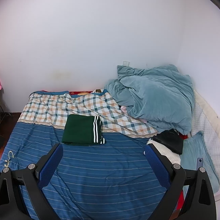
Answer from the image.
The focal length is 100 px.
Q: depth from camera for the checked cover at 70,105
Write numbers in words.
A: thirty-nine inches
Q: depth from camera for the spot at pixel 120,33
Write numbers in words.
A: thirty-three inches
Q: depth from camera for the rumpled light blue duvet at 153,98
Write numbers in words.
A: twenty-nine inches
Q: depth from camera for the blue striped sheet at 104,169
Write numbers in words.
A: twenty-four inches
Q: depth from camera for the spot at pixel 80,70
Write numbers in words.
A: forty-two inches
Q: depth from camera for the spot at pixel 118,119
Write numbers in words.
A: thirty-five inches
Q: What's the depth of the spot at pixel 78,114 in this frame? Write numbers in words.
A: thirty-six inches
